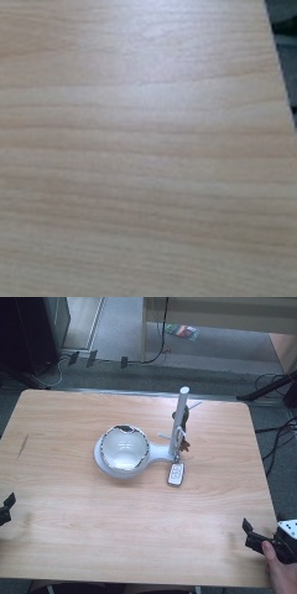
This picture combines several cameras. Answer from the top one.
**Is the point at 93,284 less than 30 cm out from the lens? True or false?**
true

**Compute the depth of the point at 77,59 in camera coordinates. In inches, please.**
7.8 in

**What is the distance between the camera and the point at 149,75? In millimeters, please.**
195 mm

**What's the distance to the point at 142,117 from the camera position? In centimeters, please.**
17.9 cm

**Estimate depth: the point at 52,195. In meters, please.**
0.150 m

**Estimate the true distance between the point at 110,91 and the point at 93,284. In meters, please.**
0.077 m

